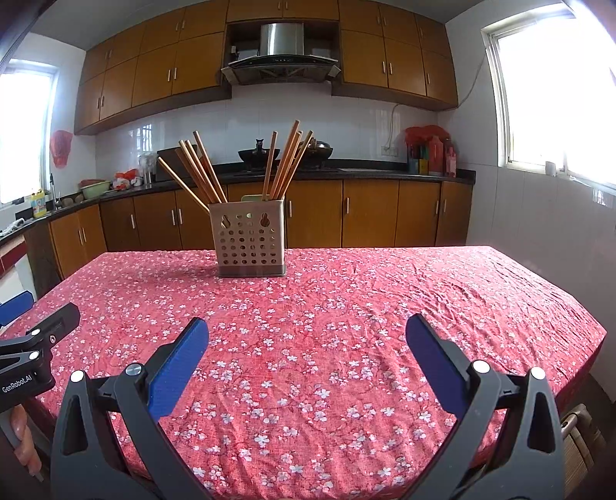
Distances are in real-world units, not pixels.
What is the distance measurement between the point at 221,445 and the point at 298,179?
4.847 ft

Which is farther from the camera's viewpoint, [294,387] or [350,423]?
[294,387]

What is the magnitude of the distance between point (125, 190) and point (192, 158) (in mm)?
1826

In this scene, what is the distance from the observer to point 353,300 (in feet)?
1.18

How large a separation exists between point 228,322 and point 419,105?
2.40 m

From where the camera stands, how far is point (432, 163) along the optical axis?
68.34 inches

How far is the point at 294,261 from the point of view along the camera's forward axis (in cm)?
50.6

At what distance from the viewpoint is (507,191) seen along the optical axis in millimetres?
1236

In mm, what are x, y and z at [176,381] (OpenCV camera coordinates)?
(-52, 52, 74)

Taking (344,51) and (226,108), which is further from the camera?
(226,108)

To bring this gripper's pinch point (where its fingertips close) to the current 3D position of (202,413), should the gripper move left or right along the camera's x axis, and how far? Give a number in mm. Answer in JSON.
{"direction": "left", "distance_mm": 99}

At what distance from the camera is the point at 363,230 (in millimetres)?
1649

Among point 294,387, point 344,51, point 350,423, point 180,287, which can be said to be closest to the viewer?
point 350,423

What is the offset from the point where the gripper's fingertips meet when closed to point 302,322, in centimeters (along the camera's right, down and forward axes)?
(-0.7, 6.2, 18.0)

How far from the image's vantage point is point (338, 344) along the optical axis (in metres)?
0.27

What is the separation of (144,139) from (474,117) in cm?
300.3

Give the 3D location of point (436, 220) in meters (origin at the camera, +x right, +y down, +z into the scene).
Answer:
(1.014, -0.234, 1.673)

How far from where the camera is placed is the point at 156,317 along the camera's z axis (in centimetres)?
29.8

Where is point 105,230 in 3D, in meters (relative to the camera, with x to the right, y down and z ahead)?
(-1.645, -0.157, 1.410)

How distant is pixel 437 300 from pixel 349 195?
129.0cm

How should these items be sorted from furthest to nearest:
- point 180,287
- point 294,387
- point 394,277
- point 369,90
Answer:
point 369,90
point 394,277
point 180,287
point 294,387

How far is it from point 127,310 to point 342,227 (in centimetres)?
145.1

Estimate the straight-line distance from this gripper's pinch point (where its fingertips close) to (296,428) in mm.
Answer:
123

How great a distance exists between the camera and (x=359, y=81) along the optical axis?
1.45 metres

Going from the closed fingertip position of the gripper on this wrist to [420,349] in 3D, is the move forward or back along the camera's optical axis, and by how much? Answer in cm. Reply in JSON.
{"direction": "back", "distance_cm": 3.8}

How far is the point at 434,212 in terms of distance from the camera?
5.407ft

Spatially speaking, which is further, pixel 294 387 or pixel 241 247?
pixel 241 247
